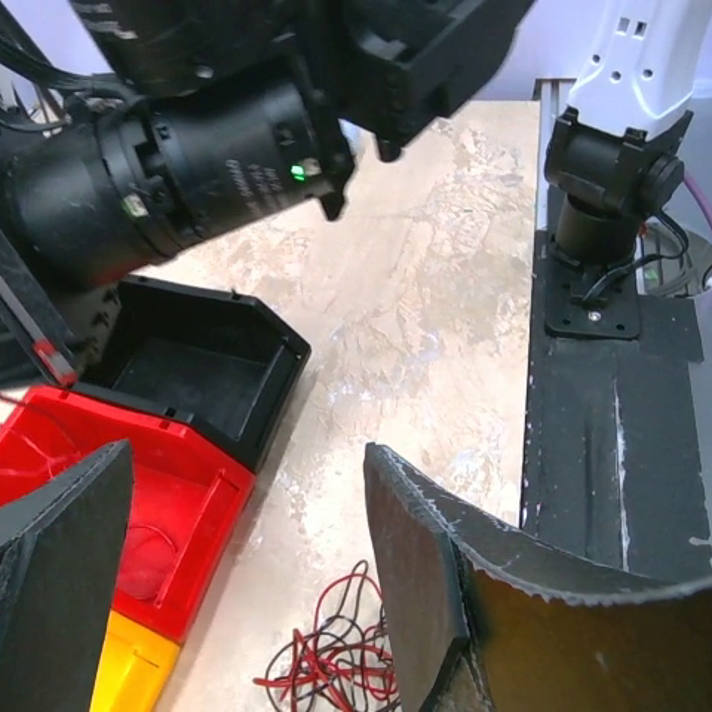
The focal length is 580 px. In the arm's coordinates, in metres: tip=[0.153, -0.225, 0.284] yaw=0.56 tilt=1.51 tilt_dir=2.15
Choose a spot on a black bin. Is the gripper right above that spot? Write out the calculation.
Black bin: at (206, 359)
Going straight down, the gripper lands at: (343, 665)
Offset right in the picture ≈ -0.104 m
Offset up in the picture ≈ 0.253 m
Picture right, in the arm's axes = (cos(yaw), sin(yaw)) = (cos(0.56), sin(0.56)) = (0.847, 0.531)
Picture up, in the arm's axes = (-sin(yaw), cos(yaw)) = (-0.531, 0.847)
Move = offset right × picture right + offset up × picture up = -0.104 × (0.847, 0.531) + 0.253 × (-0.531, 0.847) = (-0.222, 0.159) m
Target = tip + move = (0.153, -0.225) + (-0.222, 0.159) = (-0.069, -0.066) m
Distance to move = √((-0.222)² + 0.159²) = 0.273 m
Lined up (within 0.02 m)? 0.273 ≥ 0.02, so no
